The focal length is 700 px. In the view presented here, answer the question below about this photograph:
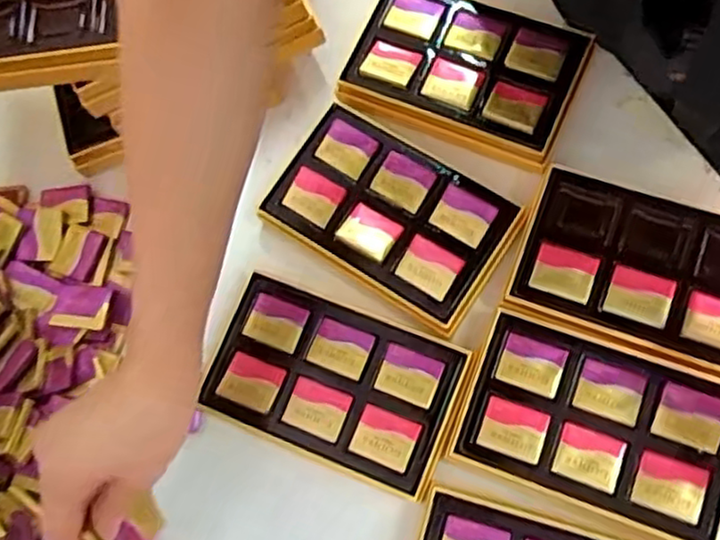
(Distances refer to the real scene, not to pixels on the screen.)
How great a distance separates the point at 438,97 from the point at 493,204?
95 mm

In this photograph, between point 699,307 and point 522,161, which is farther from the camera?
point 522,161

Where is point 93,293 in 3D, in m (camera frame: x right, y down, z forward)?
(-0.199, 0.018, 0.533)

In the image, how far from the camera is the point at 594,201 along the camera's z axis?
1.553 feet

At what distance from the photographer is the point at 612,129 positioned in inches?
20.55

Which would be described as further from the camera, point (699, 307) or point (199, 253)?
point (699, 307)

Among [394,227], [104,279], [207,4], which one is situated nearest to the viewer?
[207,4]

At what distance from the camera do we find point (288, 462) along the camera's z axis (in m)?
0.467

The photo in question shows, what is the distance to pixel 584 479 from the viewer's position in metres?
0.424

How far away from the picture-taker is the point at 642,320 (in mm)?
446

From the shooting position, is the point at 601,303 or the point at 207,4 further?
the point at 601,303

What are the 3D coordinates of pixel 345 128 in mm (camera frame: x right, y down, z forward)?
(-10, -103, 511)

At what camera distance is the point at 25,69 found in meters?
0.464

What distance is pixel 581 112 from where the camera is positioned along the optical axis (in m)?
0.530

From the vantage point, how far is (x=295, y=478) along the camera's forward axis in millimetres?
468

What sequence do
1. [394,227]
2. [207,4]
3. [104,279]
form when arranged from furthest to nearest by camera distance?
[104,279], [394,227], [207,4]

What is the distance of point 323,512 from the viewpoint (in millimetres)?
464

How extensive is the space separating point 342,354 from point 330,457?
68 millimetres

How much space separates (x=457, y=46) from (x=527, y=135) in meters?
0.089

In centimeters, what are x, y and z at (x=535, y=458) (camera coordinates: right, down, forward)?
(11.0, 11.7, 43.3)

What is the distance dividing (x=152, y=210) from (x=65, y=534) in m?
0.185

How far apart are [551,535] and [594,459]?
5.3cm

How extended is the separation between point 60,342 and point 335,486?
9.36 inches
